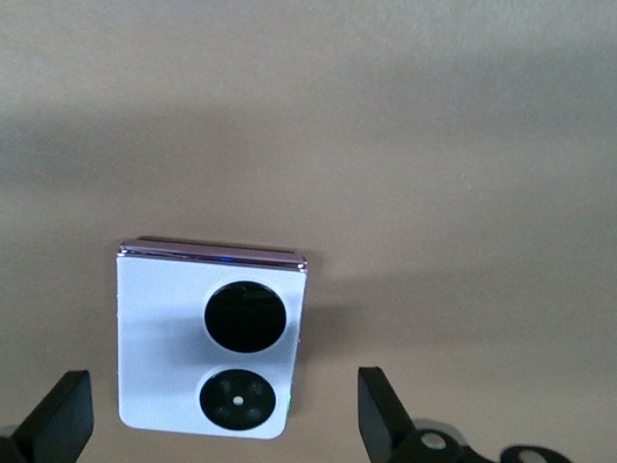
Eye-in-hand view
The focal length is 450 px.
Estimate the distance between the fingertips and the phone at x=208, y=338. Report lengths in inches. Estimated at 0.7 inches.
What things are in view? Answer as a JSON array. ["folded flip phone", "plain beige-grey surface", "two black gripper fingers"]
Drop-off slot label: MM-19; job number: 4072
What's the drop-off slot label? MM-19
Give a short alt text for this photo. A folded flip phone with two round dark lenses lies on a plain surface in front of a black gripper.
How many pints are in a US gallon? There are 8 US pints in a US gallon.
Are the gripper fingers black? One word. Yes
